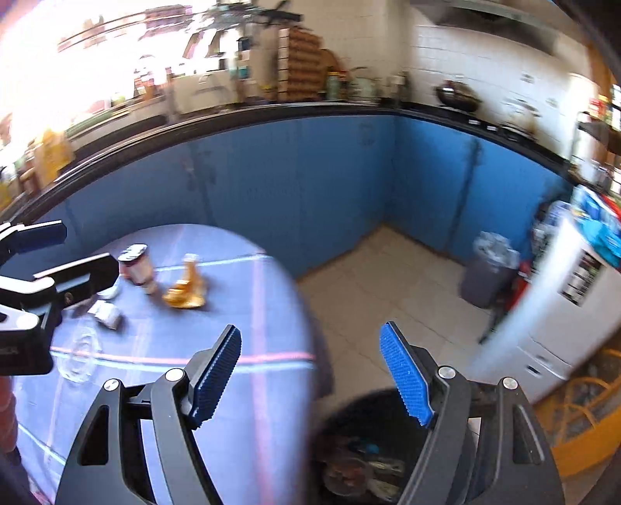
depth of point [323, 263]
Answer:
124.8 centimeters
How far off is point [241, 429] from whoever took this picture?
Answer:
16.8 centimeters
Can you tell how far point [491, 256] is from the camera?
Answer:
83.0 centimeters
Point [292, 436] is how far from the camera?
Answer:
16.5 centimeters
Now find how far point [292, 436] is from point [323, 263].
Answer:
109.7 centimeters
